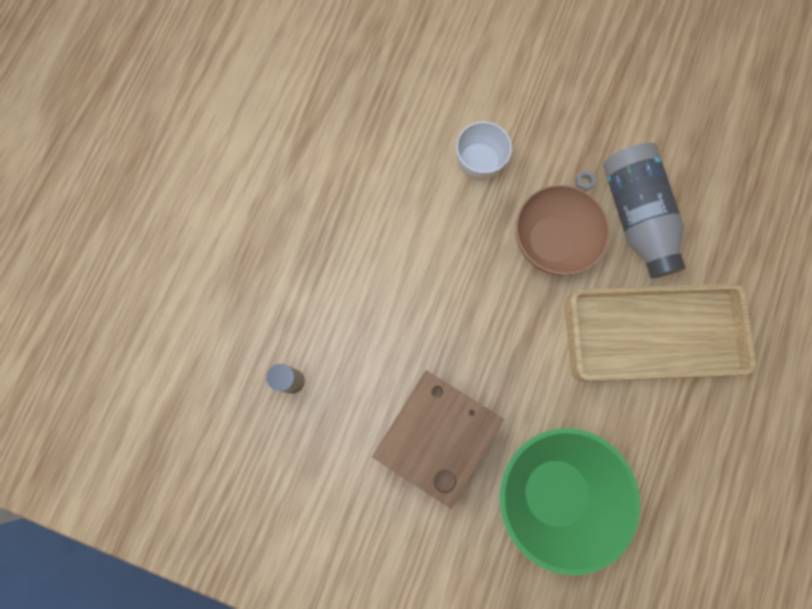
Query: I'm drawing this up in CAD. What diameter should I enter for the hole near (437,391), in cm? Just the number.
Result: 1
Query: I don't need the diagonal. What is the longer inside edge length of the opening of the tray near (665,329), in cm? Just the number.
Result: 15
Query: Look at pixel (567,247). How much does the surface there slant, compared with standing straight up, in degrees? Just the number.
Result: 89
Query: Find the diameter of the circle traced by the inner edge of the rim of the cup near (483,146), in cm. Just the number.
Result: 5
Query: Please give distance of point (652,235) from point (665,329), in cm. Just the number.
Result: 9
